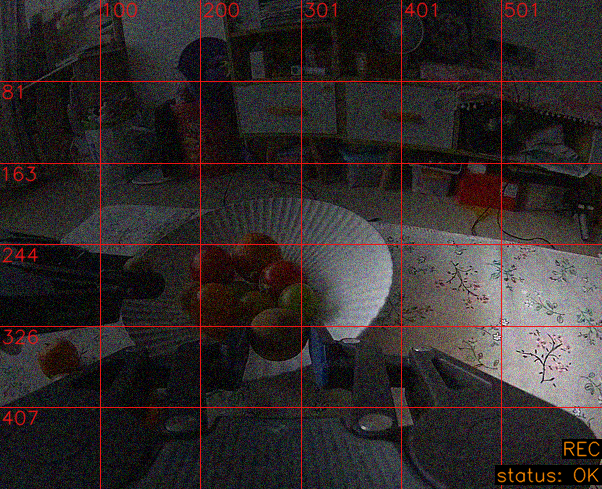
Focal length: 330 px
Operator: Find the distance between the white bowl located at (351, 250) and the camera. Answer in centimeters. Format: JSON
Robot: {"estimate_cm": 26.7}
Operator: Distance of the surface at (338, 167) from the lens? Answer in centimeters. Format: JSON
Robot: {"estimate_cm": 125.7}
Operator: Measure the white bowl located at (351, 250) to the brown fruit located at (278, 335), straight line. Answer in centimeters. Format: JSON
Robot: {"estimate_cm": 14.9}
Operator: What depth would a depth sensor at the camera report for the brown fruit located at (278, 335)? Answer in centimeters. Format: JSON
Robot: {"estimate_cm": 13.0}
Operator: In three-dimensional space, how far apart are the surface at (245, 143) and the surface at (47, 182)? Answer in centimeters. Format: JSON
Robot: {"estimate_cm": 155.5}
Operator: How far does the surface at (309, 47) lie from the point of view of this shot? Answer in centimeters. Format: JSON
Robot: {"estimate_cm": 105.9}
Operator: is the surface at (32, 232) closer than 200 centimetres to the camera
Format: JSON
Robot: {"estimate": true}
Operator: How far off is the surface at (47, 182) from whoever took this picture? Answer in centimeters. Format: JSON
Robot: {"estimate_cm": 170.9}
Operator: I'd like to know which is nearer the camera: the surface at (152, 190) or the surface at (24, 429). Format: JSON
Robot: {"estimate": "surface at (24, 429)"}
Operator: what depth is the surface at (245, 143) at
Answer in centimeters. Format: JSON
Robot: {"estimate_cm": 124.8}
